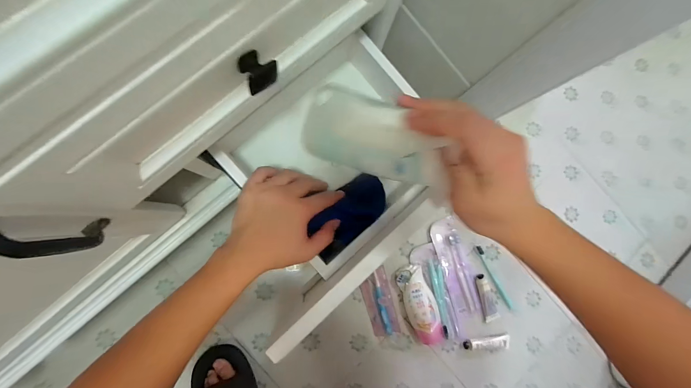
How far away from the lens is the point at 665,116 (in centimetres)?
78.0

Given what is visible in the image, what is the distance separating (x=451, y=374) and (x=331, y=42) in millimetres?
710

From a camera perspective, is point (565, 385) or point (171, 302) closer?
point (171, 302)

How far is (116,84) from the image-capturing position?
167 millimetres

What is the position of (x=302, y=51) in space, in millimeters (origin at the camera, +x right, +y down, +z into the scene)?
(-41, -138, 289)

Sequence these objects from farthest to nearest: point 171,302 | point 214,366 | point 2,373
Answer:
point 214,366 → point 2,373 → point 171,302

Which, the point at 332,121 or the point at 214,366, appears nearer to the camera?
the point at 332,121

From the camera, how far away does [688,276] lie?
27.98 inches

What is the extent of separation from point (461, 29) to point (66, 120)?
1.436 feet

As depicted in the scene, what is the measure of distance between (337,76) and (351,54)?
0.04 m

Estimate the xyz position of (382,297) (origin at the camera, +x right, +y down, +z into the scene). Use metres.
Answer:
(0.080, 0.223, 0.644)

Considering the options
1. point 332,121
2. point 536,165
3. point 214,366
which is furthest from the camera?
point 536,165

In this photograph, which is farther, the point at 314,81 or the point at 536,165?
the point at 536,165

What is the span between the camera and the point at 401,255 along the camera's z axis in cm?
68.9

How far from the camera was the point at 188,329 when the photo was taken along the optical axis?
31.1cm

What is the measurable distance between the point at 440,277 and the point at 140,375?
1.808 ft

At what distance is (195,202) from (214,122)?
8.58 inches

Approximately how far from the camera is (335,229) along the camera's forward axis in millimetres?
382

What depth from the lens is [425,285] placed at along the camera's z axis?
648 millimetres

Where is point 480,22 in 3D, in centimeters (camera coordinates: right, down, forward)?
(17.6, -22.3, 38.8)

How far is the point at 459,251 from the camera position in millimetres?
686

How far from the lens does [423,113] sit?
22.5 cm

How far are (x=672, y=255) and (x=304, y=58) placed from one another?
101.4 cm
